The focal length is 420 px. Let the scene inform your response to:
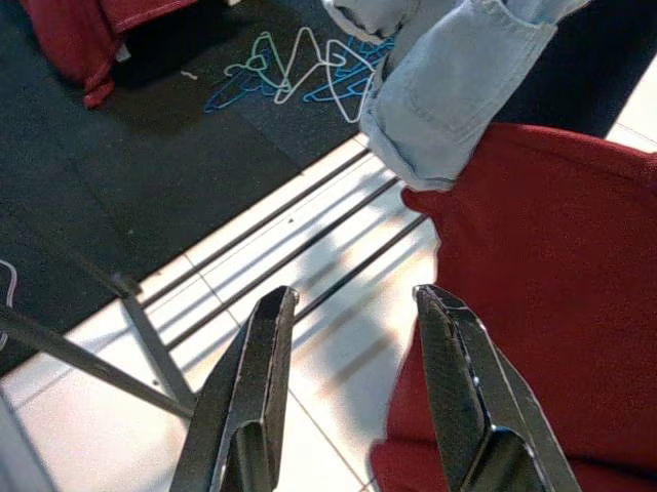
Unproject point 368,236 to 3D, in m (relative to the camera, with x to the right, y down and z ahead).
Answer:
(0.091, -0.016, 1.004)

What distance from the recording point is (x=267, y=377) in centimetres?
7.6

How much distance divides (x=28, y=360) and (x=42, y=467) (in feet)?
0.775

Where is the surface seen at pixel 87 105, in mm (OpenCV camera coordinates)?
(-774, -442, 1333)

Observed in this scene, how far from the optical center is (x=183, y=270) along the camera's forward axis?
99.5 centimetres

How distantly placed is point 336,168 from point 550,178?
82.6 centimetres

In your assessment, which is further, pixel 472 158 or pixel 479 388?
pixel 472 158

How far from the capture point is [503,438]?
0.067 m

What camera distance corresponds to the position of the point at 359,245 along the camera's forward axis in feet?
3.249

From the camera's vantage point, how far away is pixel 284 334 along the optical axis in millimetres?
93

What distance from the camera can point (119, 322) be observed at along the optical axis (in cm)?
93.4

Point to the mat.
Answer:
(299, 68)

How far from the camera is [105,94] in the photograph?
1351 mm

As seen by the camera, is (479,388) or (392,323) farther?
(392,323)

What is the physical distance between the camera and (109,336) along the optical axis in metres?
0.916

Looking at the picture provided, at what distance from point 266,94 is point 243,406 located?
1.347 metres

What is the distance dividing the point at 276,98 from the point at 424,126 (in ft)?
3.363

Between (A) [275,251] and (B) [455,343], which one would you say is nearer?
(B) [455,343]
